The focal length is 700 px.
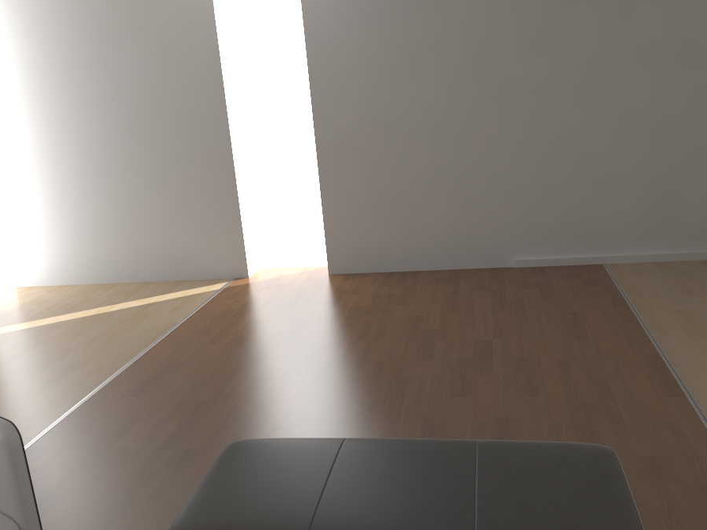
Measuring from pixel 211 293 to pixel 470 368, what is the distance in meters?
2.61

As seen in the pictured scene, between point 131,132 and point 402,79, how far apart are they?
7.57 ft

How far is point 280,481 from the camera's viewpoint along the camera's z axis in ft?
6.91

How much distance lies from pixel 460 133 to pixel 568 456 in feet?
11.9

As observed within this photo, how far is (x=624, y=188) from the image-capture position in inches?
207

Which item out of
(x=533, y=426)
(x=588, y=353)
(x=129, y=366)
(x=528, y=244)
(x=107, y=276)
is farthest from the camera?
(x=107, y=276)

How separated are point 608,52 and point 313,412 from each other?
3448mm

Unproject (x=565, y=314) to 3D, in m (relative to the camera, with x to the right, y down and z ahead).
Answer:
(1.31, 0.31, 4.37)

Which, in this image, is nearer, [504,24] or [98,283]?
[504,24]

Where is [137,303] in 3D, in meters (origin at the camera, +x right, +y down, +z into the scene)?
(-1.71, 0.31, 5.49)

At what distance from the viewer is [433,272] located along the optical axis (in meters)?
5.62

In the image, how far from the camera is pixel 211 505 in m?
2.03

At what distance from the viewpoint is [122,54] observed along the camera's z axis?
223 inches

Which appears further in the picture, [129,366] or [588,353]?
[129,366]

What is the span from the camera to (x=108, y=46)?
5.68 meters

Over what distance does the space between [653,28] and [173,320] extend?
3.96 m

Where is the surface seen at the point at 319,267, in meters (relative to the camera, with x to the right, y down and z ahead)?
(-0.30, 0.02, 6.11)

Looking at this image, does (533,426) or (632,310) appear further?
(632,310)

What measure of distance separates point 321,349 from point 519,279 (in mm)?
1811

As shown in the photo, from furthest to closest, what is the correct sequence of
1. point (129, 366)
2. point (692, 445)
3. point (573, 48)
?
1. point (573, 48)
2. point (129, 366)
3. point (692, 445)

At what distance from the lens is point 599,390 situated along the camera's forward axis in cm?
331

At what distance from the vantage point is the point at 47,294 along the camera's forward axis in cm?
605

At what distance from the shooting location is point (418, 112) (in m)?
5.38
